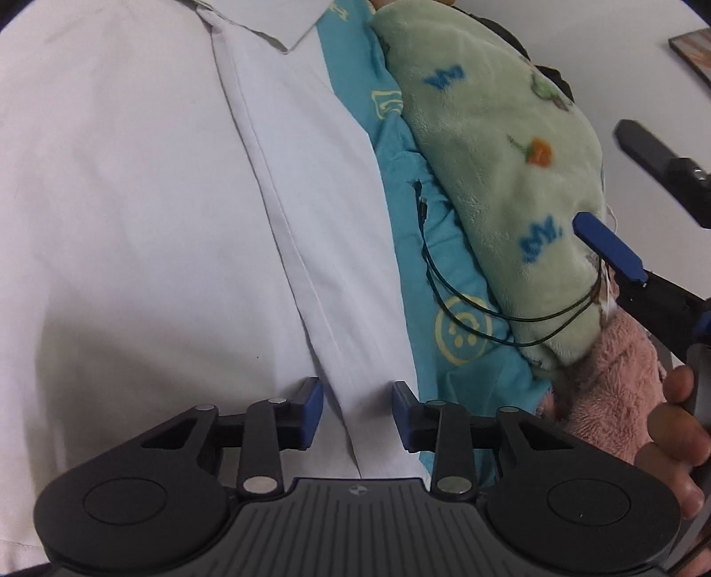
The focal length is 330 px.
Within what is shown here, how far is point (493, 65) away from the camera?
319 millimetres

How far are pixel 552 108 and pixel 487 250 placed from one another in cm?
22.6

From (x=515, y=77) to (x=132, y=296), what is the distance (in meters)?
0.471

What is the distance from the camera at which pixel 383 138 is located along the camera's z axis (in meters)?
0.295

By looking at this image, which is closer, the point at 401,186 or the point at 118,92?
the point at 118,92

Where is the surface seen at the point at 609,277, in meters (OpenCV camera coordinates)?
(0.352, -0.046, 0.373)

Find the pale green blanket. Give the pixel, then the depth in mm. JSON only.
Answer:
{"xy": [502, 168], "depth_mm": 326}

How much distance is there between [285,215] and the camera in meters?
0.158

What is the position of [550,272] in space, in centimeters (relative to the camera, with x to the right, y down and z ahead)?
(21.3, -4.2, 32.9)

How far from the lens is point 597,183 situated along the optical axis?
1.177 ft

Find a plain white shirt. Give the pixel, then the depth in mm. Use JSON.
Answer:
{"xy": [156, 199], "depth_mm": 123}

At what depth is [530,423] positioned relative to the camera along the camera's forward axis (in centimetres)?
8.4

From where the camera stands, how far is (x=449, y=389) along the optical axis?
0.954 ft

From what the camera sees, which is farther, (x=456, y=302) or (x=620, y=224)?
(x=620, y=224)

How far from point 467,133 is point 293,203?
10.83 inches

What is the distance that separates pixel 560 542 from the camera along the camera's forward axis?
38mm

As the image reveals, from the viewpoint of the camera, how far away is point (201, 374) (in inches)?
4.80

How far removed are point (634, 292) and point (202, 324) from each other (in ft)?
0.817

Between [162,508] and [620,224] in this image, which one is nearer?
[162,508]
